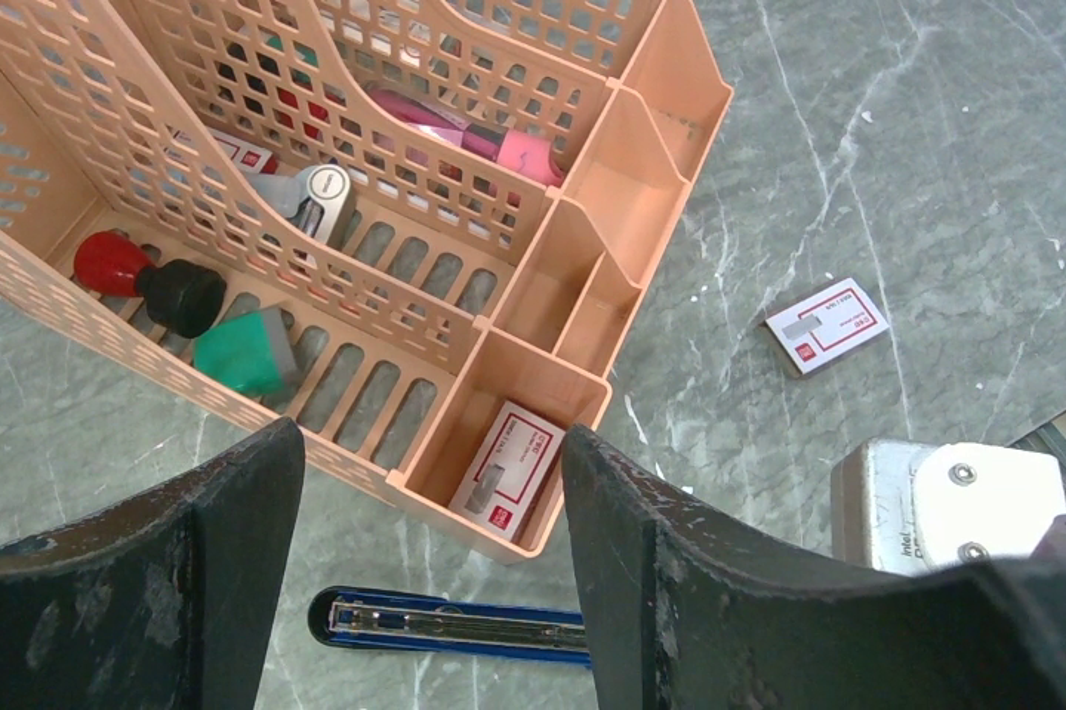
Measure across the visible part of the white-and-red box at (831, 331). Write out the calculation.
Real size ≈ 3.8 cm
Endpoints: (812, 297), (843, 352)
Apparent size = √((843 − 812)² + (352 − 297)²) = 63 px
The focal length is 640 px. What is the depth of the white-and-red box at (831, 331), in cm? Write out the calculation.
Depth = focal length × real size / apparent size = 640 × 3.8 / 63 = 38.6 cm
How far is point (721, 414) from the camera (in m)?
0.373
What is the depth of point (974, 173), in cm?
44.1
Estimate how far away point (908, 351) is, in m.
0.392
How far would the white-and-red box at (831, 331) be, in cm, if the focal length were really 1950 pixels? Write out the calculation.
Depth = focal length × real size / apparent size = 1950 × 3.8 / 63 = 117.6 cm
